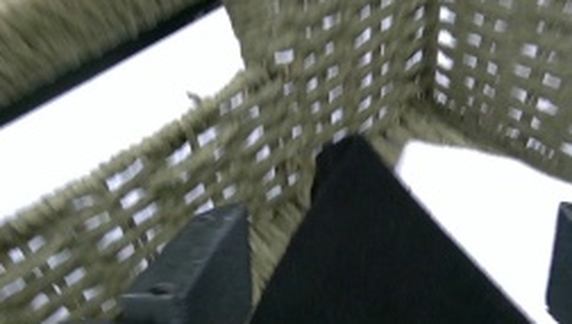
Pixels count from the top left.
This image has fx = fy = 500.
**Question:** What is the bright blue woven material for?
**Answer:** It's tan or olive-brown, not blue; its use isn't clear.

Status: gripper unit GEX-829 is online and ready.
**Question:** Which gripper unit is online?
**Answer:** The gripper unit online is GEX-829.

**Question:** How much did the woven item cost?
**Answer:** Can't tell from the photo.

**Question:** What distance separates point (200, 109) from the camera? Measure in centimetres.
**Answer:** Somewhere near 15.5 centimetres.

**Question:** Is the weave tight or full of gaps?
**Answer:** Full of gaps.

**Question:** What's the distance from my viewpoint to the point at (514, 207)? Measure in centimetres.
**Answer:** Around 16.7 centimetres.

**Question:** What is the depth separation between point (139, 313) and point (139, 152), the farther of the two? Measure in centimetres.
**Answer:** Roughly 8.0 centimetres.

